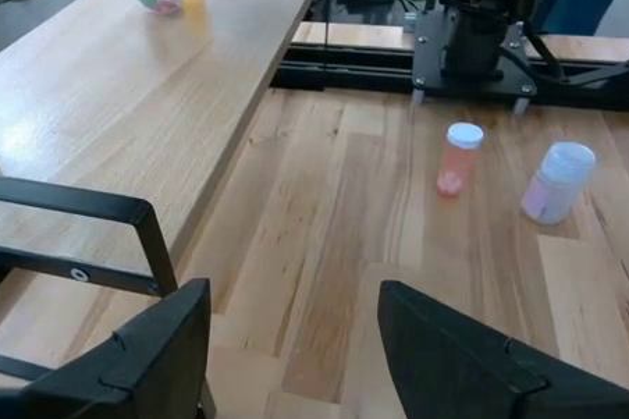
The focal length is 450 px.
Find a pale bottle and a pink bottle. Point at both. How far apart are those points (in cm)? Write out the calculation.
Pale bottle: pixel (560, 180), depth ≈ 33.5 cm
Pink bottle: pixel (457, 157), depth ≈ 36.8 cm
Gap in the image plane ≈ 6.7 cm
Depth gap = 36.8 − 33.5 = 3.3 cm
Distance = √(gap in the image plane² + depth gap²) = √(6.7² + 3.3²) = 7.5 cm
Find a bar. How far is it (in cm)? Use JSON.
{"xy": [22, 191], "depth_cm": 15.2}
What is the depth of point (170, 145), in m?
0.223
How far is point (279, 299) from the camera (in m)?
0.328
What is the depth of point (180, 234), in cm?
18.2
